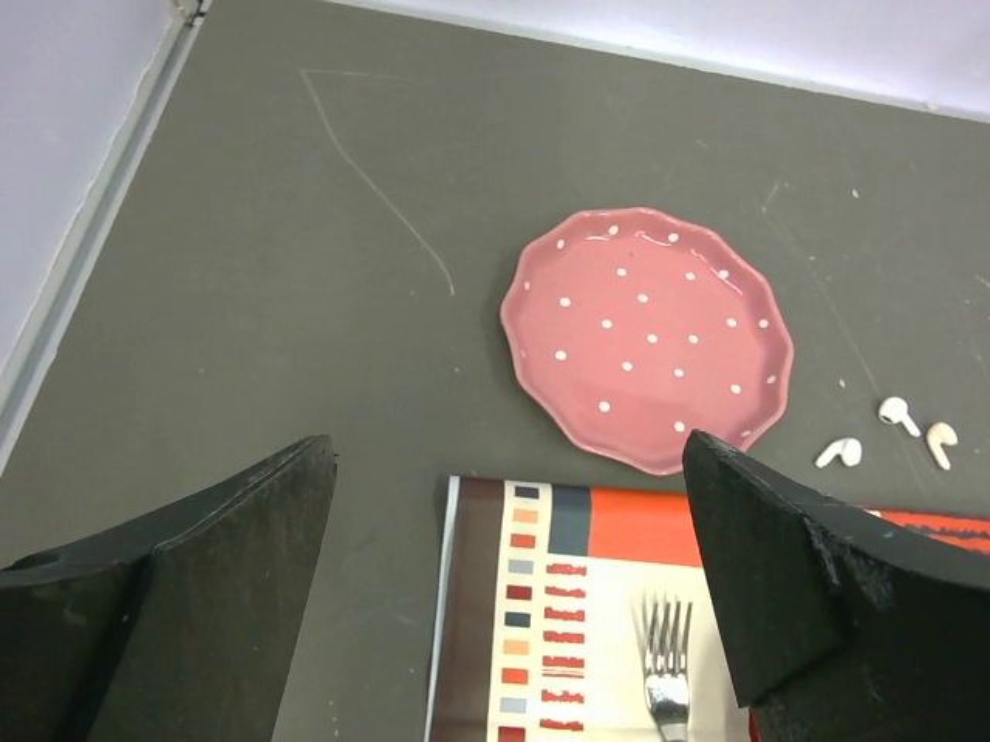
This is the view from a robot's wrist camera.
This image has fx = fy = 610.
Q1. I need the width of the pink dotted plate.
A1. 0.19 m.

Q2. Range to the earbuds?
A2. 0.41 m.

